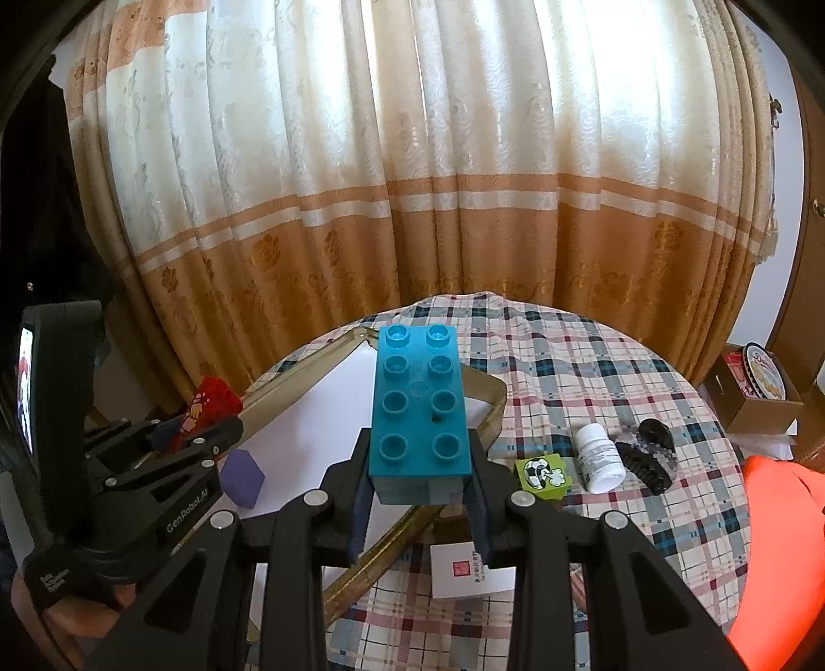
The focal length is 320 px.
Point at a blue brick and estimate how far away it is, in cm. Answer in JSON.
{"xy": [419, 446], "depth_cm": 9.5}
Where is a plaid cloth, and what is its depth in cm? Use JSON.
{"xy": [568, 371], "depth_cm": 33.4}
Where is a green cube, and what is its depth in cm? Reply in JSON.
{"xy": [542, 476], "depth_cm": 21.3}
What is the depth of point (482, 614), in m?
0.16
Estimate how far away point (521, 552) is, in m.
0.06
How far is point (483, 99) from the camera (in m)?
0.41
